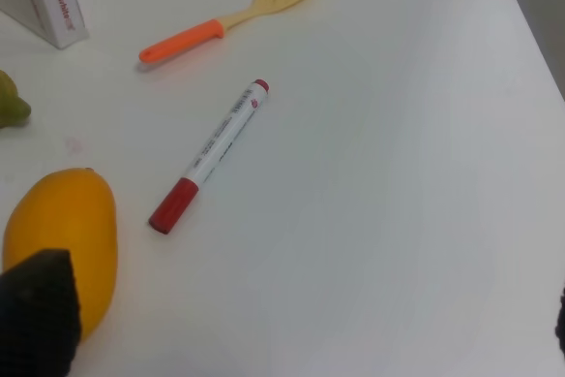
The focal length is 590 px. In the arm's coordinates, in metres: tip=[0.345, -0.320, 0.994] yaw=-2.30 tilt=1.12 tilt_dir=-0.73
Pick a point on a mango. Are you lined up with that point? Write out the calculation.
Mango: at (60, 236)
Going straight down, the gripper lands: below the image
Gap right in the image ≈ -0.136 m
Gap up in the image ≈ 0.127 m
Image right, in the arm's axes = (cos(yaw), sin(yaw)) = (cos(-2.30), sin(-2.30)) = (-0.666, -0.746)
Image up, in the arm's axes = (-sin(yaw), cos(yaw)) = (0.746, -0.666)
Move = gap right × image right + gap up × image up = -0.136 × (-0.666, -0.746) + 0.127 × (0.746, -0.666) = (0.185, 0.017) m
Goal = tip + move = (0.345, -0.320) + (0.185, 0.017) = (0.530, -0.303) m
Distance to move = √(0.185² + 0.017²) = 0.186 m
Lined up (within 0.02 m)? 0.186 ≥ 0.02, so no
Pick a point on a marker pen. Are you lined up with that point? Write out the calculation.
Marker pen: at (210, 154)
Going straight down, the gripper lands: below the image
Gap right in the image ≈ -0.065 m
Gap up in the image ≈ 0.215 m
Image right, in the arm's axes = (cos(yaw), sin(yaw)) = (cos(-2.30), sin(-2.30)) = (-0.666, -0.746)
Image up, in the arm's axes = (-sin(yaw), cos(yaw)) = (0.746, -0.666)
Move = gap right × image right + gap up × image up = -0.065 × (-0.666, -0.746) + 0.215 × (0.746, -0.666) = (0.204, -0.095) m
Goal = tip + move = (0.345, -0.320) + (0.204, -0.095) = (0.549, -0.415) m
Distance to move = √(0.204² + (-0.095)²) = 0.225 m
Lined up (within 0.02 m)? 0.225 ≥ 0.02, so no
